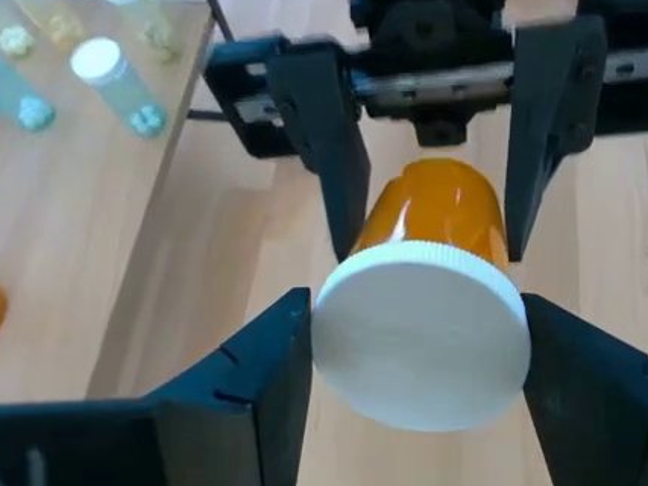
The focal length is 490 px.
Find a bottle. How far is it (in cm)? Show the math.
Pixel: (103, 69)
Opposite edges: (81, 44), (163, 126)
Span in the image = √((163 - 81)² + (126 - 44)²) = 116 px
Actual span ≈ 6.4 cm
Depth = focal length · actual span / span in the image = 490 · 6.4 / 116 = 27.0 cm
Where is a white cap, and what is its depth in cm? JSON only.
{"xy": [421, 334], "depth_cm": 9.8}
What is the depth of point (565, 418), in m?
0.081
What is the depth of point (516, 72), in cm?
16.5
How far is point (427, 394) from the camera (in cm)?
10.4
